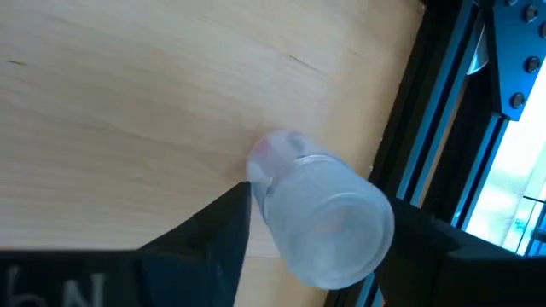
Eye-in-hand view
(1) What distance is the spot at pixel (130,177) from the camera at?
Solution: approx. 10.5cm
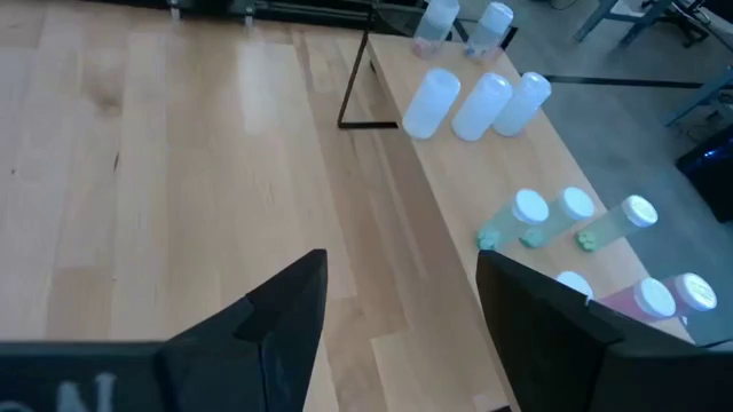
(2) What distance is the spot at pixel (558,387) from the camera at?
Solution: approx. 6.9cm
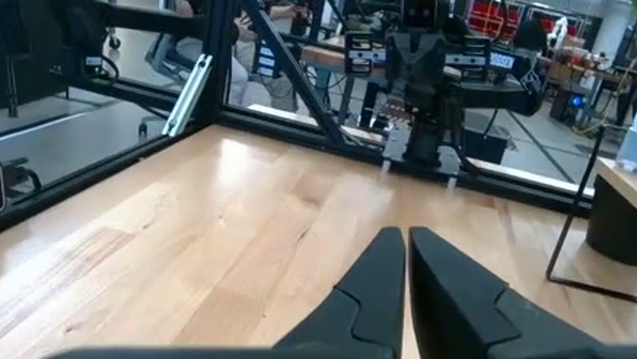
(3) What distance is the spot at pixel (134,299) from the camera at?
Solution: approx. 37.0cm
